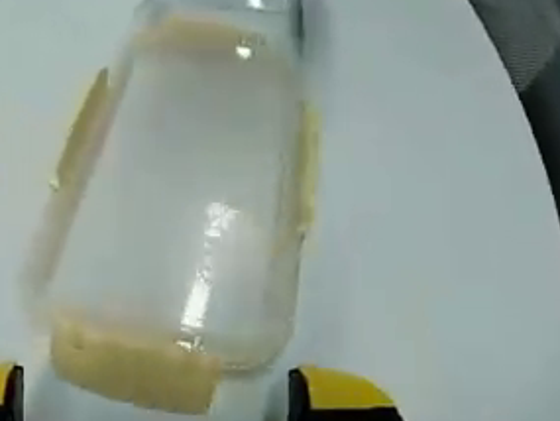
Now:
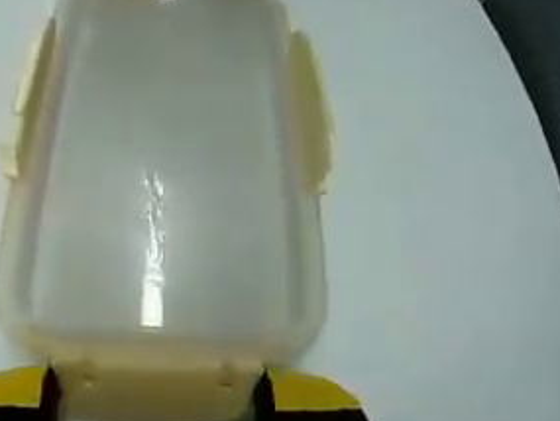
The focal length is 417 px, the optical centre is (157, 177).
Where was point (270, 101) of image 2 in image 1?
[278, 160]
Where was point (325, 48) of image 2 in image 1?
[341, 119]
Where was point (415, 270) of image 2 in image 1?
[386, 326]
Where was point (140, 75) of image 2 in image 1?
[172, 126]
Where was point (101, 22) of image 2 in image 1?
[149, 77]
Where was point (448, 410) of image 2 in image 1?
out of view
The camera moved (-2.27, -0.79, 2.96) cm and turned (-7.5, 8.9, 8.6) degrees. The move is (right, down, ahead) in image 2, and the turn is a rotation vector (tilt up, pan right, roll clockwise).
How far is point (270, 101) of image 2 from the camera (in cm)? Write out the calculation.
Match in image 1: (278, 160)
Lens distortion: small
Corrected for the turn = (278, 160) rotated by (7.5, -8.9, -8.6) degrees = (204, 93)
Shift in x = 204 − 270 = -66 px
Pixels from centre = 204 − 157 = 47 px
Depth = (focal length × move right − pixels from centre × move ahead) / shift = (417 × (-2.27) − 47 × 2.96) / (-66) = (-946.59 − 139.12) / (-66) = -1085.71 / (-66) = 16.5 cm
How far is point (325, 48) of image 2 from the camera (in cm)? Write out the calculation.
Match in image 1: (341, 119)
Lens distortion: too large to triangulate
Depth by eye ≈ 18.3 cm
